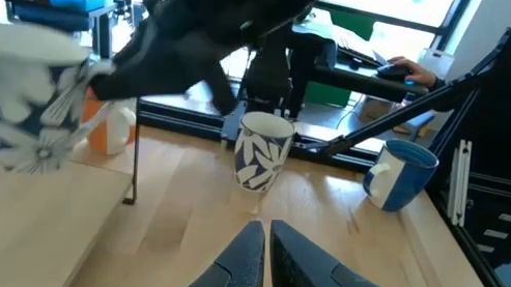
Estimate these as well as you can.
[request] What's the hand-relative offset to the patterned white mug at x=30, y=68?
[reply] Left by 15.0 centimeters / up by 4.6 centimeters / forward by 14.3 centimeters
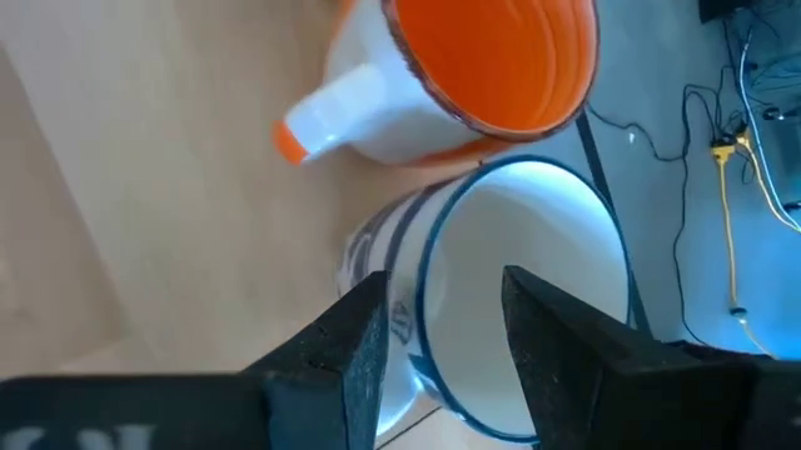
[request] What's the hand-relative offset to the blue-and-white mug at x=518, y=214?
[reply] Right by 3.1 centimeters / up by 0.9 centimeters / forward by 4.0 centimeters
